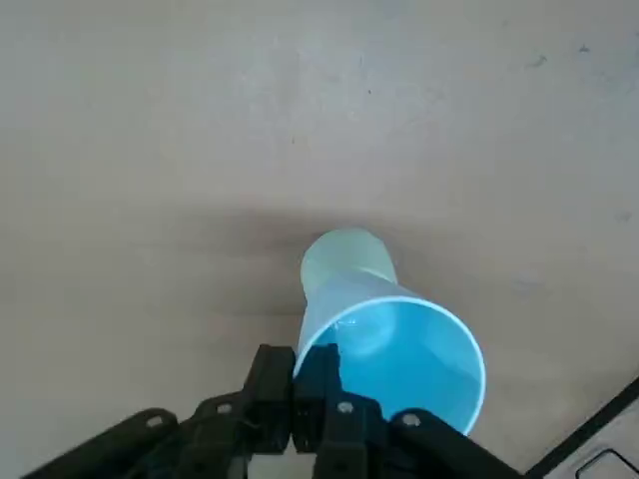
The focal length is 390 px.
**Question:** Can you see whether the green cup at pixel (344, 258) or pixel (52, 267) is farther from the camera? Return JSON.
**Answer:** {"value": "pixel (52, 267)"}

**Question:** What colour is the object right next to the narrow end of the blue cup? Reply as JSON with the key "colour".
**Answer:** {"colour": "green"}

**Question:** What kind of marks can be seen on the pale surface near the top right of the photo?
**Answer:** There are a few small dark specks or smudges on it.

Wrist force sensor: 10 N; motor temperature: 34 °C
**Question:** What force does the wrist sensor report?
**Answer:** The wrist force sensor reports 10 N.

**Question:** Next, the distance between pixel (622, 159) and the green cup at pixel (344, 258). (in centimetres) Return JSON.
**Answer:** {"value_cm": 23.8}

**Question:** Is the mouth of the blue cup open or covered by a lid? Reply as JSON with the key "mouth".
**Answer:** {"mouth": "open"}

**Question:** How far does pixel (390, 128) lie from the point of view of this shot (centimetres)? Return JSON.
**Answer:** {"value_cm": 29.3}

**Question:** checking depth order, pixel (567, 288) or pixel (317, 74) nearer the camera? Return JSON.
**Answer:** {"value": "pixel (317, 74)"}

